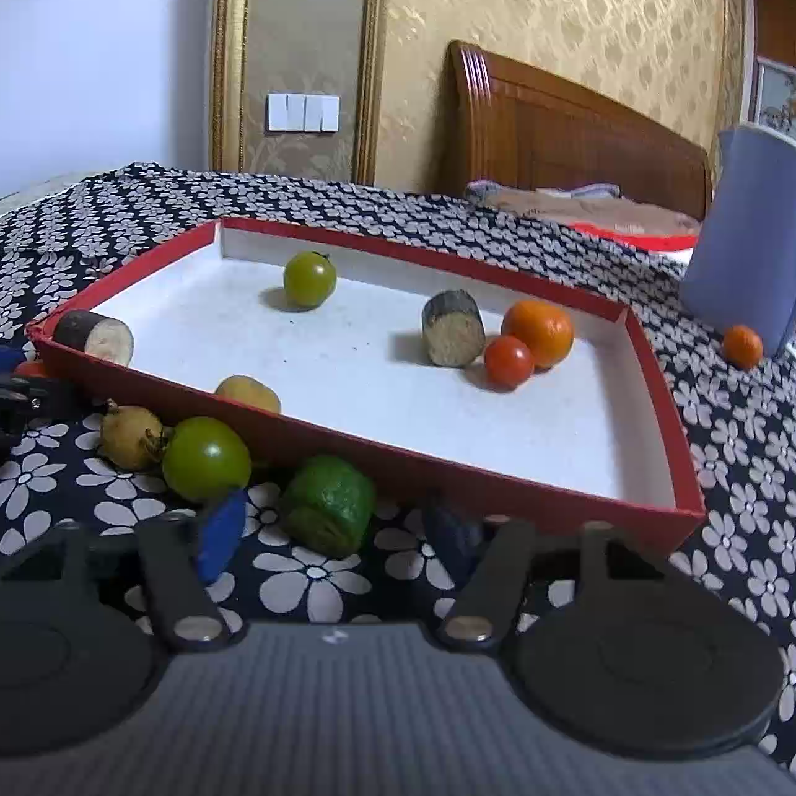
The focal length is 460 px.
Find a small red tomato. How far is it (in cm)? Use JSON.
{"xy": [508, 360], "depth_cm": 22.9}
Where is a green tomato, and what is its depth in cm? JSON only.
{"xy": [206, 459], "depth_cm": 15.9}
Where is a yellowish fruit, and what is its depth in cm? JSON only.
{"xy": [132, 436], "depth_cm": 17.4}
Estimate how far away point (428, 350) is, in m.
0.248
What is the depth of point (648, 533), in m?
0.137
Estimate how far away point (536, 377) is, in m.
0.249
